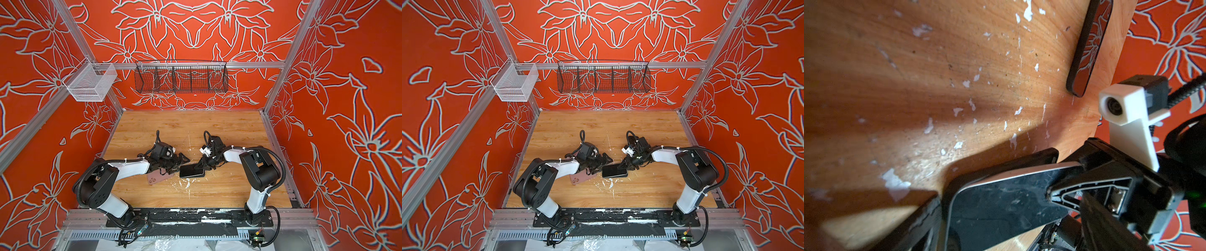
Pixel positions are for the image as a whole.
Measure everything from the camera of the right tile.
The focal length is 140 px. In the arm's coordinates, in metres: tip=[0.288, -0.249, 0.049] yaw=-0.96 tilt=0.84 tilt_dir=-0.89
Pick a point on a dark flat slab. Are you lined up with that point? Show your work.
Dark flat slab: pixel (1088, 47)
Going straight down, the gripper lands at: (987, 185)
Gap right in the image ≈ 0.199 m
Gap up in the image ≈ 0.093 m
Image right, in the arm's axes = (cos(yaw), sin(yaw)) = (cos(-0.96), sin(-0.96)) = (0.574, -0.819)
Image up, in the arm's axes = (-sin(yaw), cos(yaw)) = (0.819, 0.574)
Move = gap right × image right + gap up × image up = 0.199 × (0.574, -0.819) + 0.093 × (0.819, 0.574) = (0.190, -0.110) m
New position = tip + move = (0.288, -0.249) + (0.190, -0.110) = (0.478, -0.359) m
Length of the move = √(0.190² + (-0.110)²) = 0.220 m
Lined up (within 0.02 m)? 0.220 ≥ 0.02, so no
